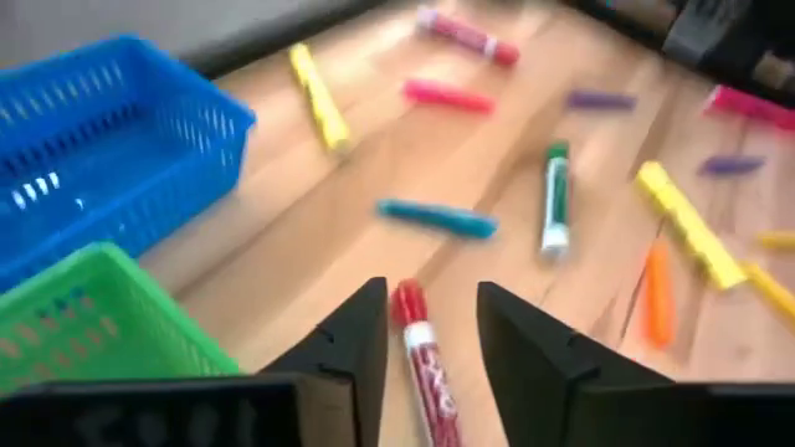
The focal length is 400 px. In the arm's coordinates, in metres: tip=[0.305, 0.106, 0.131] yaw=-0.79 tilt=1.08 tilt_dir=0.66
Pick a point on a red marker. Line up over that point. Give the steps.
Red marker: pixel (425, 364)
Going straight down, the gripper lands at: (366, 423)
Gap right in the picture ≈ 0.027 m
Gap up in the picture ≈ 0.028 m
Picture right, in the arm's axes = (cos(yaw), sin(yaw)) = (cos(-0.79), sin(-0.79)) = (0.704, -0.710)
Picture up, in the arm's axes = (-sin(yaw), cos(yaw)) = (0.710, 0.704)
Move = gap right × picture right + gap up × picture up = 0.027 × (0.704, -0.710) + 0.028 × (0.710, 0.704) = (0.039, 0.001) m
New position = tip + move = (0.305, 0.106) + (0.039, 0.001) = (0.344, 0.107) m
Length of the move = √(0.039² + 0.001²) = 0.039 m
Lined up already (within 0.02 m)? 0.039 ≥ 0.02, so no
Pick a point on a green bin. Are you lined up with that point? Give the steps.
Green bin: pixel (87, 324)
Going straight down, the gripper lands at: (366, 423)
Gap right in the picture ≈ -0.132 m
Gap up in the picture ≈ 0.026 m
Picture right, in the arm's axes = (cos(yaw), sin(yaw)) = (cos(-0.79), sin(-0.79)) = (0.704, -0.710)
Picture up, in the arm's axes = (-sin(yaw), cos(yaw)) = (0.710, 0.704)
Move = gap right × picture right + gap up × picture up = -0.132 × (0.704, -0.710) + 0.026 × (0.710, 0.704) = (-0.074, 0.112) m
New position = tip + move = (0.305, 0.106) + (-0.074, 0.112) = (0.231, 0.218) m
Length of the move = √((-0.074)² + 0.112²) = 0.134 m
Lined up (within 0.02 m)? 0.134 ≥ 0.02, so no
